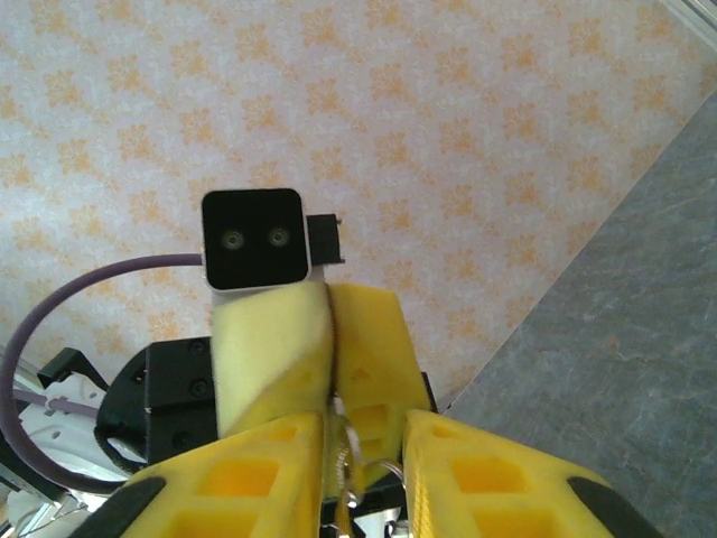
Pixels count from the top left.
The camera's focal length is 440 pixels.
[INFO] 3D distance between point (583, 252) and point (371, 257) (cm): 29
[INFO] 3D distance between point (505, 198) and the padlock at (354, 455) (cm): 60
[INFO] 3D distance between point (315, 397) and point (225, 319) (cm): 3
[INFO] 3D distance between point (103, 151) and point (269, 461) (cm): 70
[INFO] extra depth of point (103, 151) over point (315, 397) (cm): 55
